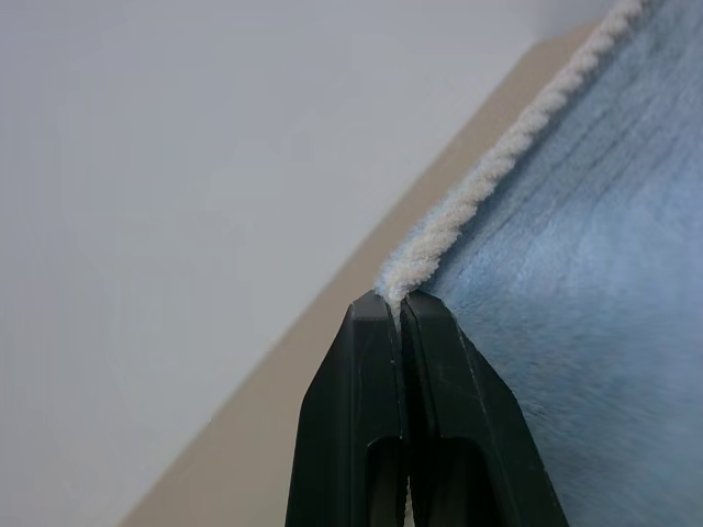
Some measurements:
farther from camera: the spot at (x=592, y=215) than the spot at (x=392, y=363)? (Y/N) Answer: Y
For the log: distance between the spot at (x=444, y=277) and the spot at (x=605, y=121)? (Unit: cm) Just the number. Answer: 6
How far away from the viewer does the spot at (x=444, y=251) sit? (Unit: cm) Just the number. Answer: 10
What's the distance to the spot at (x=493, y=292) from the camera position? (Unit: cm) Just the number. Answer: 10
